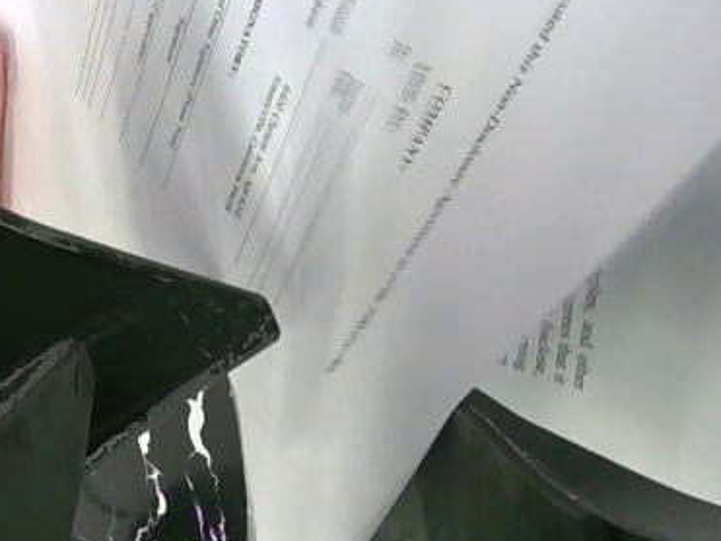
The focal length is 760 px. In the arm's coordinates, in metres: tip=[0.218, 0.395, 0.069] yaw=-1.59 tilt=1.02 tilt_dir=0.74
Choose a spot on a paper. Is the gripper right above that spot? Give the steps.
Paper: at (368, 67)
Spot straight below the gripper: (410, 329)
Offset right in the image ≈ -0.013 m
Offset up in the image ≈ 0.062 m
Image right, in the arm's axes = (cos(yaw), sin(yaw)) = (cos(-1.59), sin(-1.59)) = (-0.019, -1.000)
Image up, in the arm's axes = (-sin(yaw), cos(yaw)) = (1.000, -0.019)
Move = offset right · image right + offset up · image up = -0.013 · (-0.019, -1.000) + 0.062 · (1.000, -0.019) = (0.062, 0.012) m
New position = tip + move = (0.218, 0.395) + (0.062, 0.012) = (0.280, 0.407) m
Distance to move = √(0.062² + 0.012²) = 0.063 m
Lined up (within 0.02 m)? 0.063 ≥ 0.02, so no
